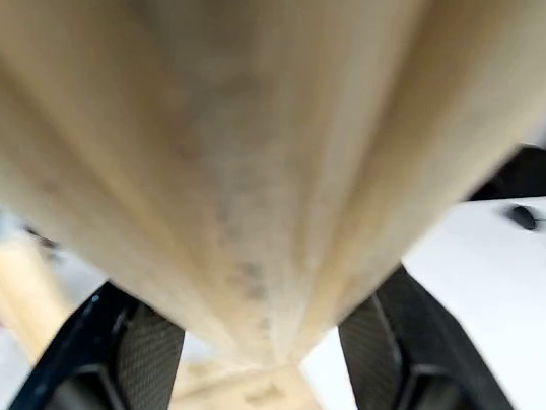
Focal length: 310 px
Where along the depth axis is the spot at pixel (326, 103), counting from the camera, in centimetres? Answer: 4.1 cm
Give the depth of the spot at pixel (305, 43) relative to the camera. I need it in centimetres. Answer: 3.6 cm
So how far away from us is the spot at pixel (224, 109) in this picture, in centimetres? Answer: 4.0 cm
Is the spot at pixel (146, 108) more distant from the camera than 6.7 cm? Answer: no
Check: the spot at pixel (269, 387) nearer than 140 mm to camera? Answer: no
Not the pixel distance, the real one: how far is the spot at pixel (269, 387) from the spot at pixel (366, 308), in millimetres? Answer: 310 mm
